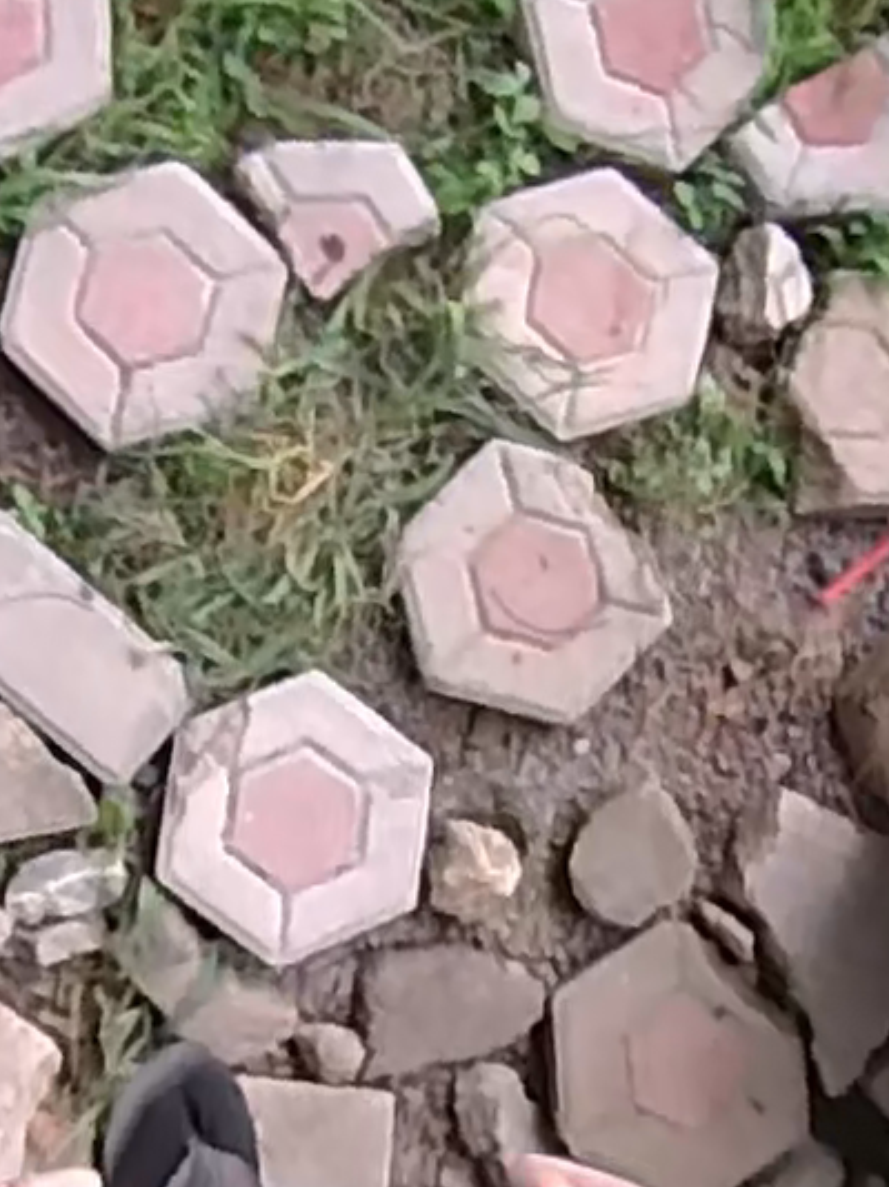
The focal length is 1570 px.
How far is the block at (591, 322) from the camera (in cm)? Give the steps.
Endpoints: (591, 170), (591, 437)
Actual size ≈ 21.0 cm
Size in pixels = 437 - 170 = 267 px
Depth = focal length * actual size / size in pixels = 1570 * 21.0 / 267 = 123.5 cm
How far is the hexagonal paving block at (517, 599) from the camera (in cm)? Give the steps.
Endpoints: (427, 688), (609, 507)
Actual size ≈ 19.9 cm
Size in pixels = sqrt((609 - 427)^2 + (688 - 507)^2) = 257 px
Depth = focal length * actual size / size in pixels = 1570 * 19.9 / 257 = 121.6 cm
